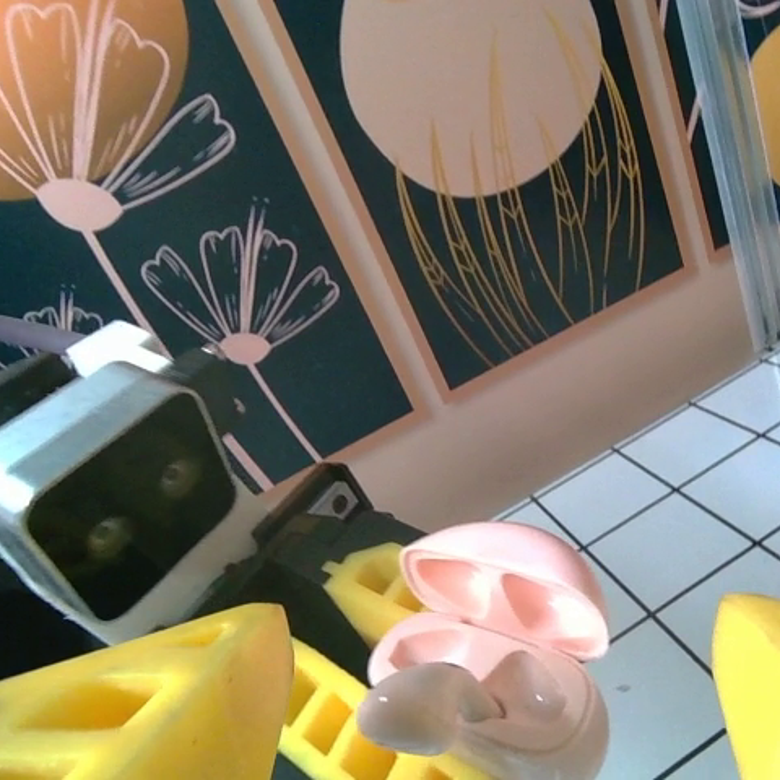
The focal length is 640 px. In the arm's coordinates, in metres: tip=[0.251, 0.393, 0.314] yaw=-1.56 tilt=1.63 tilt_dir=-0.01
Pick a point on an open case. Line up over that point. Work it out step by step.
Open case: pixel (501, 626)
Where the gripper would land: below the picture
Offset right in the picture ≈ -0.008 m
Offset up in the picture ≈ 0.031 m
Picture right, in the arm's axes = (cos(yaw), sin(yaw)) = (cos(-1.56), sin(-1.56)) = (0.011, -1.000)
Picture up, in the arm's axes = (-sin(yaw), cos(yaw)) = (1.000, 0.011)
Move = offset right × picture right + offset up × picture up = -0.008 × (0.011, -1.000) + 0.031 × (1.000, 0.011) = (0.031, 0.008) m
Target = tip + move = (0.251, 0.393) + (0.031, 0.008) = (0.282, 0.401) m
Distance to move = √(0.031² + 0.008²) = 0.032 m
Lined up already (within 0.02 m)? 0.032 ≥ 0.02, so no
